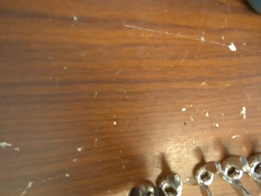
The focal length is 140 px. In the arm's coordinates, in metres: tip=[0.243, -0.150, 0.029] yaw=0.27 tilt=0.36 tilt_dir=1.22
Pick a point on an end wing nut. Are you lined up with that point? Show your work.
End wing nut: pixel (147, 194)
Where the gripper would land: (141, 178)
Gap right in the image ~ 0.003 m
Gap up in the image ~ -0.010 m
Image right, in the arm's axes = (cos(yaw), sin(yaw)) = (cos(0.27), sin(0.27)) = (0.964, 0.267)
Image up, in the arm's axes = (-sin(yaw), cos(yaw)) = (-0.267, 0.964)
Move = gap right * image right + gap up * image up = 0.003 * (0.964, 0.267) + (-0.010) * (-0.267, 0.964) = (0.006, -0.009) m
Target = tip + move = (0.243, -0.150) + (0.006, -0.009) = (0.249, -0.159) m
Distance to move = sqrt(0.006**2 + (-0.009)**2) = 0.011 m
Lined up (within 0.02 m)? 0.011 < 0.02, so yes
